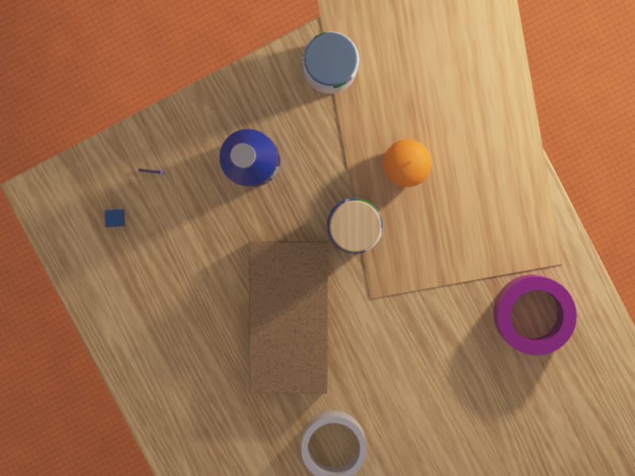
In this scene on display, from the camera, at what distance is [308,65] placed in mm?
1741

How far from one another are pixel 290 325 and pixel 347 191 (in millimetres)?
214

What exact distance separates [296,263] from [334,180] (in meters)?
0.137

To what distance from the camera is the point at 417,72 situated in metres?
1.865

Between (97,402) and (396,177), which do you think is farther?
(97,402)

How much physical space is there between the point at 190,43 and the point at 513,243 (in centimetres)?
97.8

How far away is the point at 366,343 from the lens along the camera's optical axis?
188.3 centimetres

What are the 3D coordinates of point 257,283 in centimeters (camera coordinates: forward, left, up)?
(184.5, 8.7, -6.6)

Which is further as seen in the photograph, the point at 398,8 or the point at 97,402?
the point at 97,402

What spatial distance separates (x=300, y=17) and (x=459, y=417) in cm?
102.0

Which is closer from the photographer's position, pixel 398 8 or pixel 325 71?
pixel 325 71

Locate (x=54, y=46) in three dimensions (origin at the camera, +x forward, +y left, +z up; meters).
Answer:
(2.579, 0.533, 0.388)

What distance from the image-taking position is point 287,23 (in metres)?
2.577

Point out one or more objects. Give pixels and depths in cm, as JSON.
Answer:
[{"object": "jar", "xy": [330, 62], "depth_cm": 174.1}]

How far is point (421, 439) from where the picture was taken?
188.9 cm

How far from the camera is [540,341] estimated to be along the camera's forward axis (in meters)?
1.841

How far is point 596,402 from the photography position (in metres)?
1.886

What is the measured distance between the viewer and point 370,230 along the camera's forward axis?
177.3 centimetres
